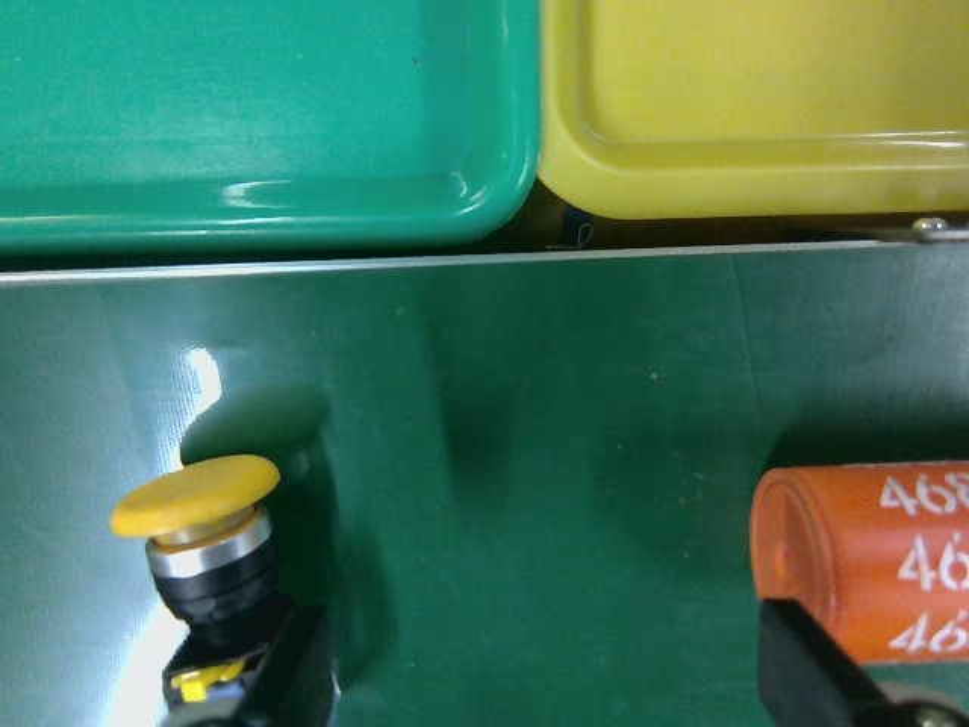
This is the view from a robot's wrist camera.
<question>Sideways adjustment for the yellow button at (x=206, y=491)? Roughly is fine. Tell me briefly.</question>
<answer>For the yellow button at (x=206, y=491): 3 inches left.</answer>
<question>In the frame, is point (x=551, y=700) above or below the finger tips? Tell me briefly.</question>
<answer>In the frame, point (x=551, y=700) is below the finger tips.</answer>
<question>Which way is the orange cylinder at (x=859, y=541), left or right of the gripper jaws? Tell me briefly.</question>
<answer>Pretty sure it's right.</answer>
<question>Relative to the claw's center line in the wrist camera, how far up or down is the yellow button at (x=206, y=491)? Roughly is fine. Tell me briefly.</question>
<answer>1 inch up relative to the gripper axis.</answer>
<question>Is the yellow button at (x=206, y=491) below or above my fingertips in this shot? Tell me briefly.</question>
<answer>The yellow button at (x=206, y=491) appears above the fingertips in the shot.</answer>
